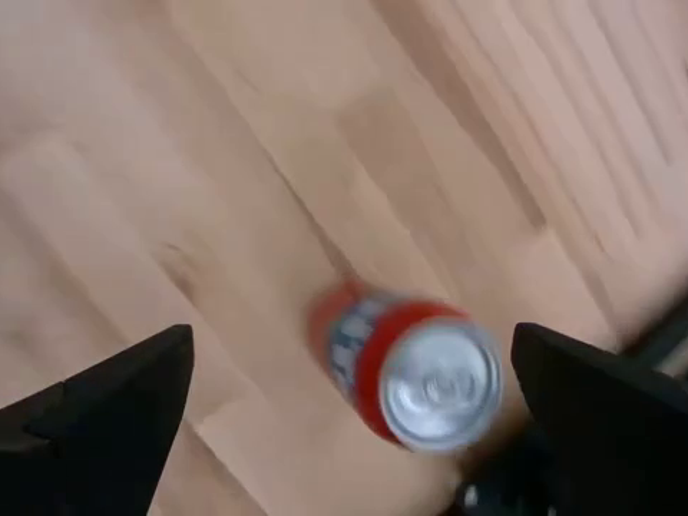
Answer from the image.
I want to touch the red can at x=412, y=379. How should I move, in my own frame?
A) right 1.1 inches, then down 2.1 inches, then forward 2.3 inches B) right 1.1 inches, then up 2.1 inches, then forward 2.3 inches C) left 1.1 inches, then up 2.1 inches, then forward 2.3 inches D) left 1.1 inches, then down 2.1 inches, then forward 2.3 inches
A)
